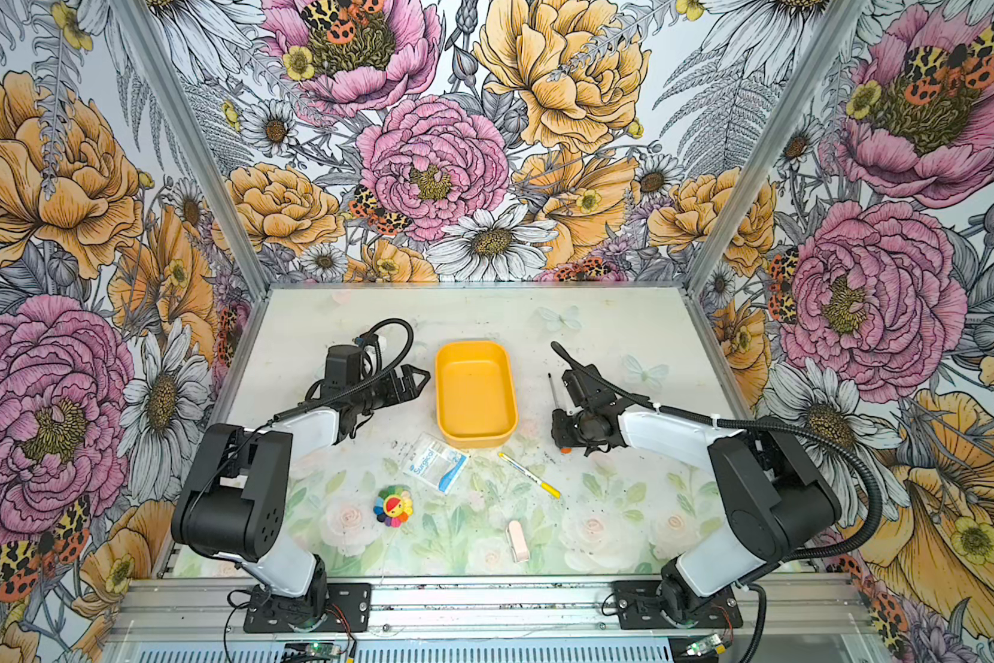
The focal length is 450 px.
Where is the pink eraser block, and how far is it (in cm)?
(520, 548), 79.1 cm
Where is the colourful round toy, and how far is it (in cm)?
(394, 505), 84.9 cm
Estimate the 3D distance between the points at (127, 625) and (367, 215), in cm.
90.0
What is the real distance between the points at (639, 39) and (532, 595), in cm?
100.9
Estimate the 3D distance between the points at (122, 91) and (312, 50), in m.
0.32
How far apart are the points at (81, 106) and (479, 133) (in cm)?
67.3
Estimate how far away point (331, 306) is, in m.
1.21
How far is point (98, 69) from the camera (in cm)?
73.3
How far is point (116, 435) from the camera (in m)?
0.76
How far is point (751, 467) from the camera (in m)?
0.47
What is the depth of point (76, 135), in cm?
67.2
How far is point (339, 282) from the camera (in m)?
1.28
